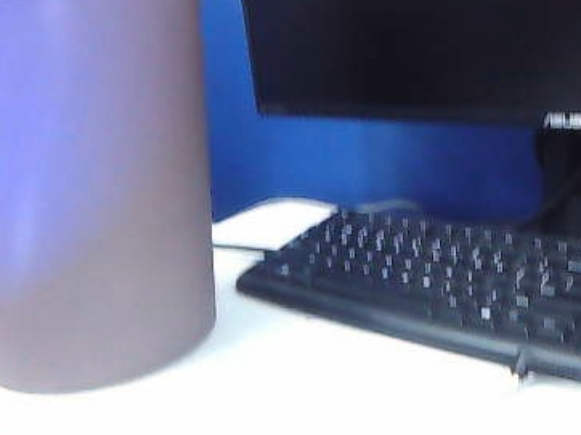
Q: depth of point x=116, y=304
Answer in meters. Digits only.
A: 0.486
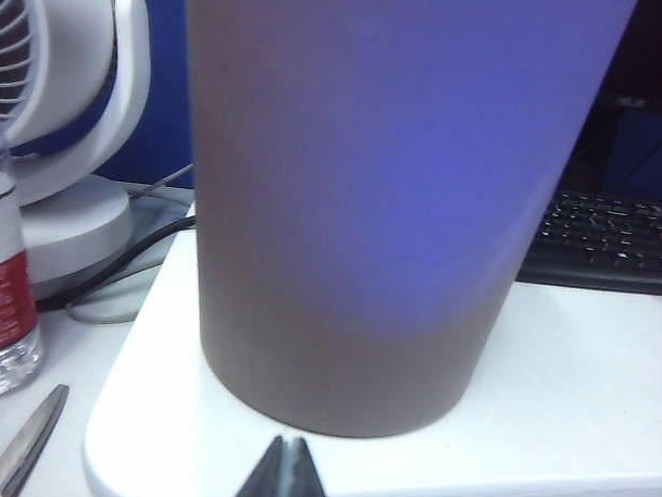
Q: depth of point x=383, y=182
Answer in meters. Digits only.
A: 0.173
